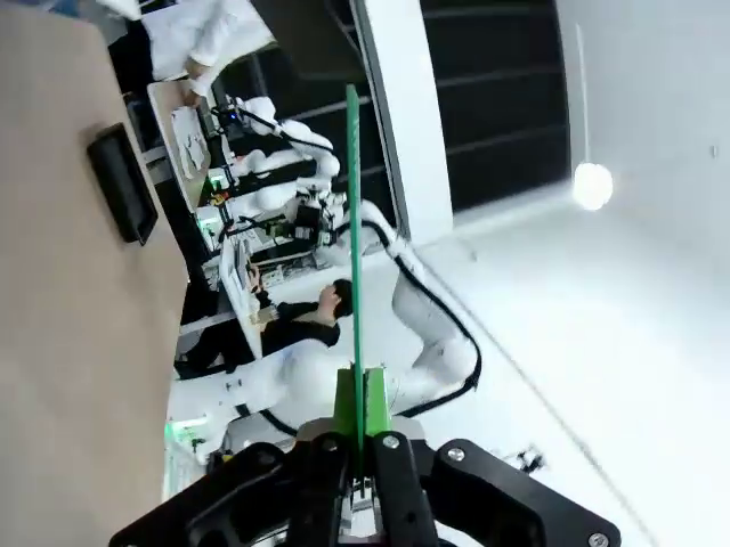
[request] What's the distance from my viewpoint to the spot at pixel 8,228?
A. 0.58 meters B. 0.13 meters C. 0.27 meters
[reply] C. 0.27 meters
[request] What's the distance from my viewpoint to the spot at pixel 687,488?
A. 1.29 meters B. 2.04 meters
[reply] B. 2.04 meters
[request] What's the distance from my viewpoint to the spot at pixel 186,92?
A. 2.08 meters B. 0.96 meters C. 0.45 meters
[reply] A. 2.08 meters
